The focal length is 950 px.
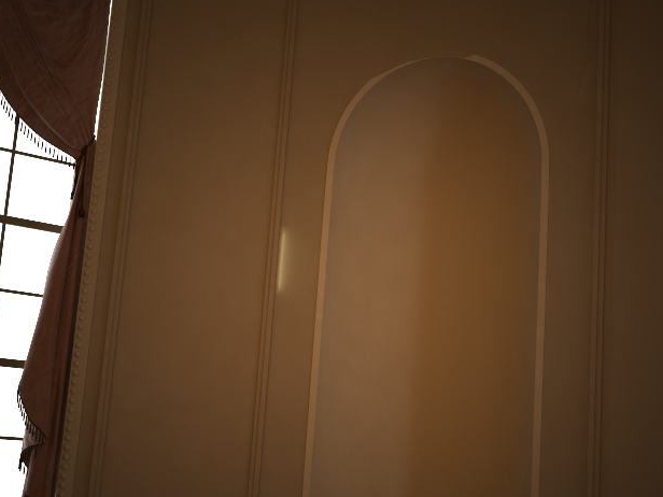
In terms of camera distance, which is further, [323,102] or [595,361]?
[323,102]

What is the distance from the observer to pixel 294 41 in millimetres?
4343

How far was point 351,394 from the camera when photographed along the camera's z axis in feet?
14.0

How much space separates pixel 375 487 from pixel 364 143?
5.18 feet

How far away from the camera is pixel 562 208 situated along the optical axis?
393 centimetres

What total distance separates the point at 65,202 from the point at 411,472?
6.56ft

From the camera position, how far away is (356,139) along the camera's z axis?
441cm

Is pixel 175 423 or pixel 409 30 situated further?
pixel 409 30

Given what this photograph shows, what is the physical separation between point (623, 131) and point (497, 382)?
3.96ft

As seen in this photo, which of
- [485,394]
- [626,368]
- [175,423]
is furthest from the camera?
[485,394]

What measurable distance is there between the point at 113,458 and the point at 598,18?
2742mm

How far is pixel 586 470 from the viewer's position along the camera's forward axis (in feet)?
12.0

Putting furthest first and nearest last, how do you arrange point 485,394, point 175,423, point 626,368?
1. point 485,394
2. point 175,423
3. point 626,368

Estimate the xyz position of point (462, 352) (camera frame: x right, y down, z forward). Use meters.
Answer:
(0.60, 0.48, 4.38)

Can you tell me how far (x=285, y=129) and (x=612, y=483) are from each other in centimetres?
202

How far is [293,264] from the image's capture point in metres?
4.15

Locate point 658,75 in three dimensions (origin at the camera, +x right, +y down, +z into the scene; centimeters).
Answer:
(132, -69, 388)

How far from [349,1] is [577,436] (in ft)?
7.10

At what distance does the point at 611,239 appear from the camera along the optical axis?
12.5ft

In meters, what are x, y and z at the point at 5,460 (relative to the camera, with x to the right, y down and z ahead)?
(-1.39, 0.91, 4.05)

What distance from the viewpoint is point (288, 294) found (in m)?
4.12

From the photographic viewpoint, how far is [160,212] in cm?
418
